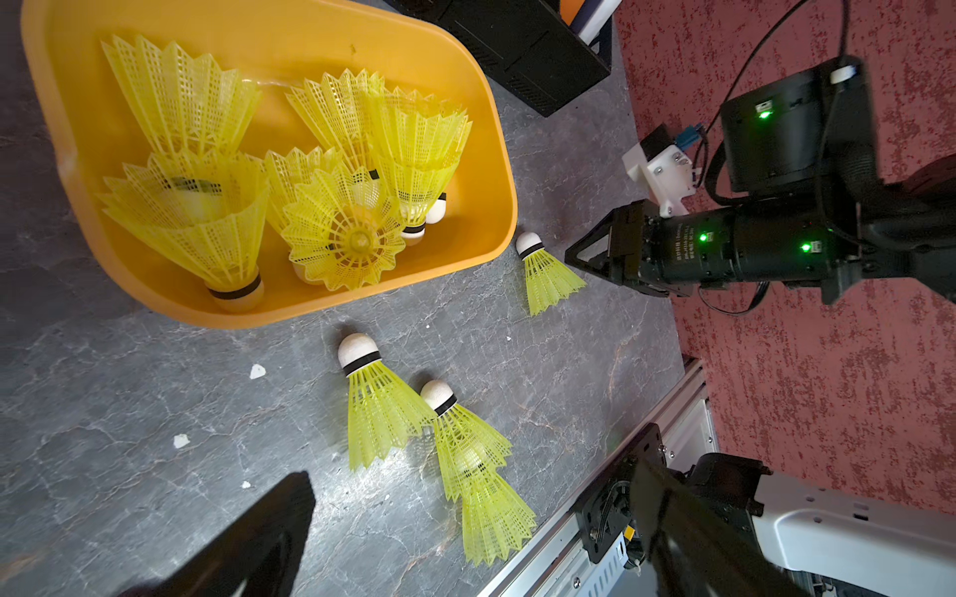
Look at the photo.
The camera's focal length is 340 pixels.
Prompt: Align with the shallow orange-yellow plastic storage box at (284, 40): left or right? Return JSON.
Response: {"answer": "left"}

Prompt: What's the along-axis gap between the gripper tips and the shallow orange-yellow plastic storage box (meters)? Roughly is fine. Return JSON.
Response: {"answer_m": 0.19}

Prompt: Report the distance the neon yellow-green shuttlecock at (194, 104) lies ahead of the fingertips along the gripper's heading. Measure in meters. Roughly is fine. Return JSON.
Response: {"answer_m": 0.13}

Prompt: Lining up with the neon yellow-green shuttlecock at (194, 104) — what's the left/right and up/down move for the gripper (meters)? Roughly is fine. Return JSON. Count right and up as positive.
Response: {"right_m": -0.14, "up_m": 0.09}

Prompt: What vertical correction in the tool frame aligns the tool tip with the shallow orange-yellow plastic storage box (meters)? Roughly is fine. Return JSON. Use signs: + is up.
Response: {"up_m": 0.13}

